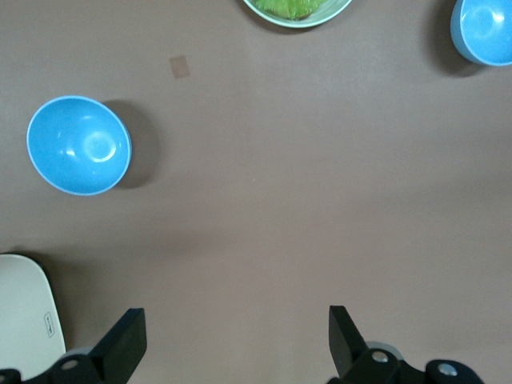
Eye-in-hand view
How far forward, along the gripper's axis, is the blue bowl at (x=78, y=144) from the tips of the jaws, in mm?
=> 301 mm
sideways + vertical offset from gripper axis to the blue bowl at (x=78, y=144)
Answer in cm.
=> 25.6 cm to the left / 11.2 cm up
